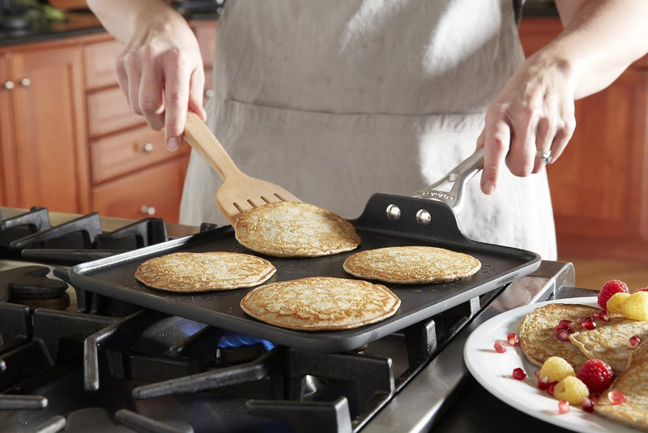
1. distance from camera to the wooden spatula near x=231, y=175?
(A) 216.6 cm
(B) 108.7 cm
B
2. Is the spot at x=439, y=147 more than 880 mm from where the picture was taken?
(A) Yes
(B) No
A
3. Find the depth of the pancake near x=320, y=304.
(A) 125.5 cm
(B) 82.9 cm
B
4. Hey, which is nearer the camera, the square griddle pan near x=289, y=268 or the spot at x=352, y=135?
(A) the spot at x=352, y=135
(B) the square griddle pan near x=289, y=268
B
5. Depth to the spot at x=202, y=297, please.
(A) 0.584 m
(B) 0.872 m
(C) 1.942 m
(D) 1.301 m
B
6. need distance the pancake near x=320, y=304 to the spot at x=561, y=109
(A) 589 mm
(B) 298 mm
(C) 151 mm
B
